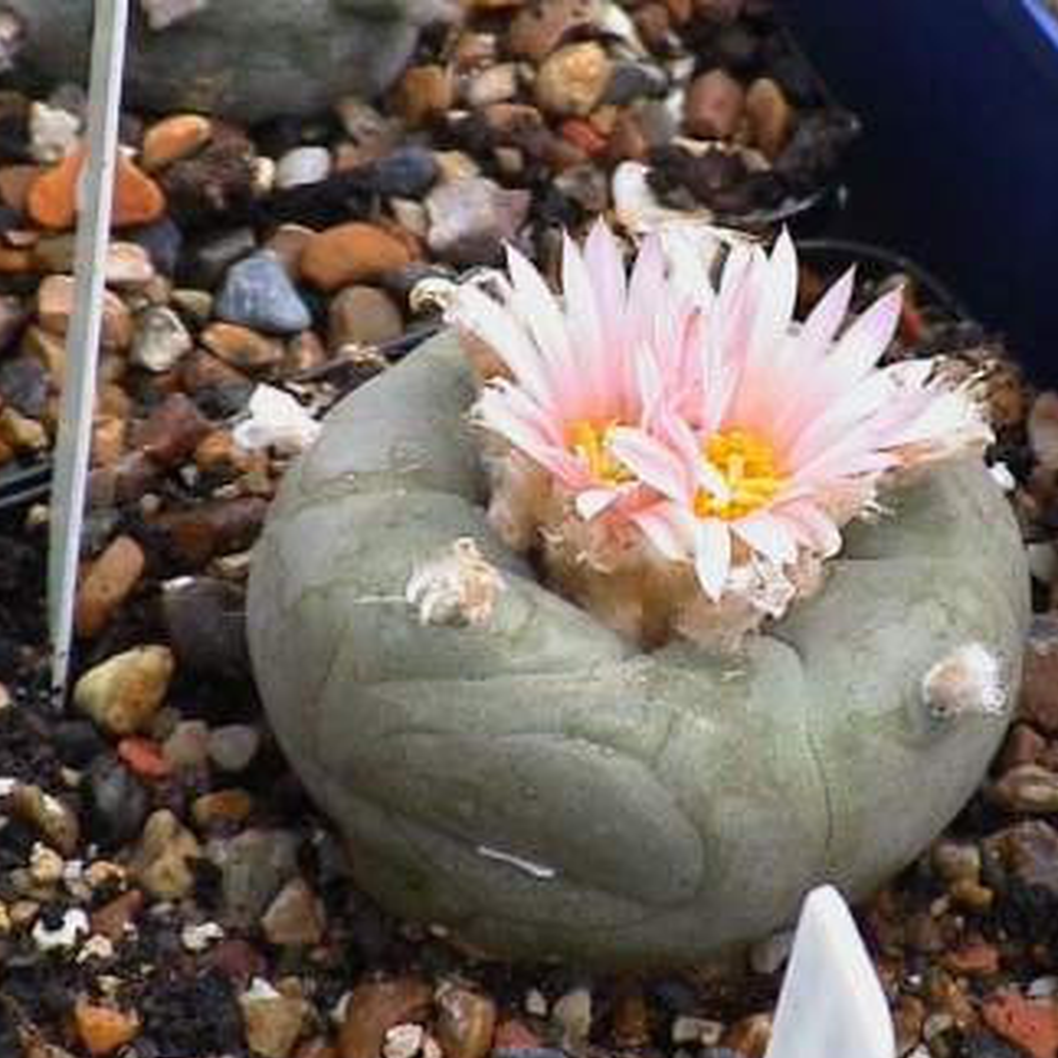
What's the end-to-end length of the pebble at (63,185) in centimetres?
Answer: 1.6 centimeters
What depth would a depth sensor at the camera report for the pebble at (63,185) in centimetres?
Answer: 48.4 centimeters
will need to grip the cactus at (604,725), how wide is it
Use centimetres.
Answer: 7.3 centimeters
Judging by the image, how wide do you think the pink flower at (692,420) is in centimetres?
Answer: 4.9 centimeters
